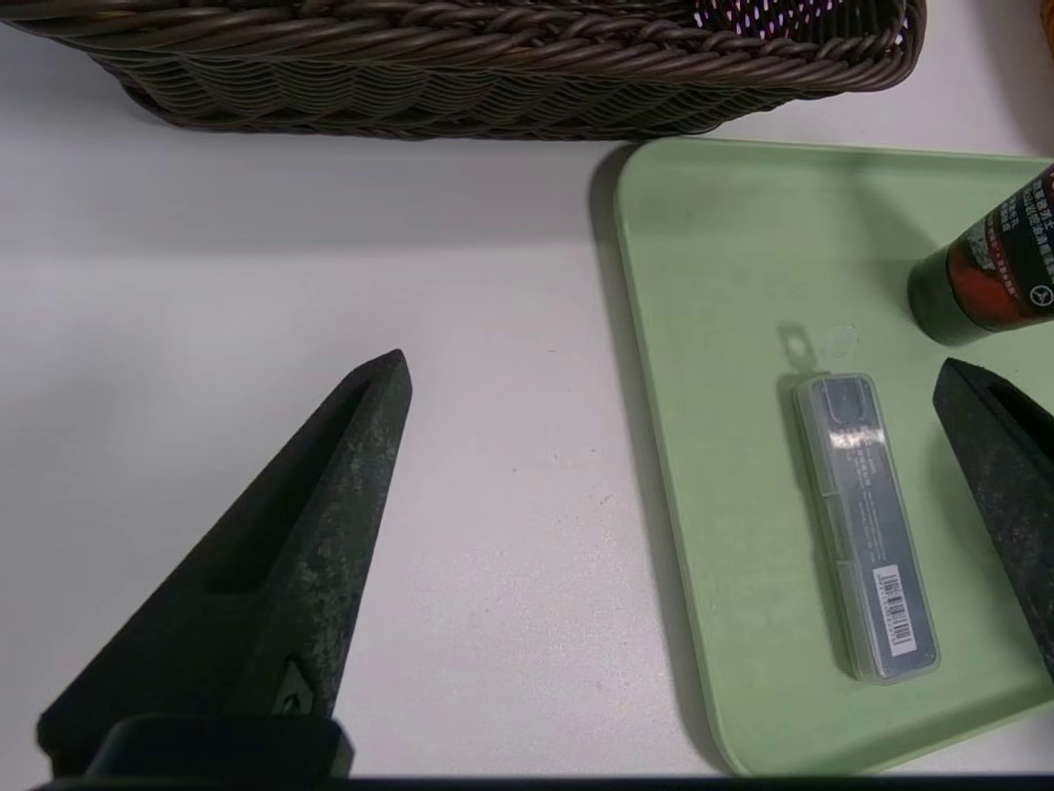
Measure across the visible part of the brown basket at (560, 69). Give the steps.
Real size: about 26.2 cm
Opposite edges: (107, 69), (910, 69)
Size in the image = 910 - 107 = 803 px
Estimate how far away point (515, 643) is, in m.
0.246
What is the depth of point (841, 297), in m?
0.333
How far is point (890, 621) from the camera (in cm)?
28.0
